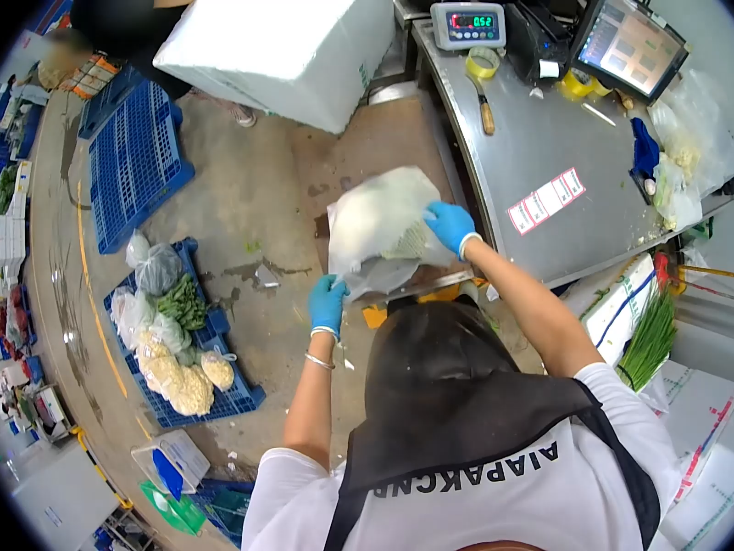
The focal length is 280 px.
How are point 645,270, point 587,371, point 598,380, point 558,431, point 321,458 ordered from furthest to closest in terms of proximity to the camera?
point 645,270
point 321,458
point 587,371
point 598,380
point 558,431

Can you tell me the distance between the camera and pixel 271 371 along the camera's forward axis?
4.946 feet

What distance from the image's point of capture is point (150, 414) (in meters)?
1.605

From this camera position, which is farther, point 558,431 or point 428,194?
point 428,194

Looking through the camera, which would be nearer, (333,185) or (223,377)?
(333,185)

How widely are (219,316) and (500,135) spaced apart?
62.68 inches

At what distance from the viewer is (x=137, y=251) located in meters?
1.399

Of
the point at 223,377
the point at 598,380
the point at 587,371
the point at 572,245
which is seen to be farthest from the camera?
the point at 223,377

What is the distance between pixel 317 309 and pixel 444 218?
29.2cm

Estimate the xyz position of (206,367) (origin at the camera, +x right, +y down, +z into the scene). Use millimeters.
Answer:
(-863, 491, 1281)

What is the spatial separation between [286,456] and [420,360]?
1.009 ft

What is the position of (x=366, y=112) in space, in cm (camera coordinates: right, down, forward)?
(-0.9, -52.6, 80.6)

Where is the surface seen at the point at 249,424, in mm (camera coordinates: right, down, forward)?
(-805, 1000, 1594)

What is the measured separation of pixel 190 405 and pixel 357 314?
111.2cm

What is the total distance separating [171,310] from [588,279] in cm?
199.0

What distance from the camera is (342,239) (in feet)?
2.140

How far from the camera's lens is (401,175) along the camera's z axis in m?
0.688

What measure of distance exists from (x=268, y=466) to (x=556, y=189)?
0.819 meters

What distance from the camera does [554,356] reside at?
315 millimetres

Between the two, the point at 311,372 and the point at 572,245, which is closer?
the point at 311,372

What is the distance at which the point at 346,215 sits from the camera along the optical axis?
68.3 centimetres

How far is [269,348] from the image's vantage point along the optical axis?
153.2 cm

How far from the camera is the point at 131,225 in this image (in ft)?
4.832
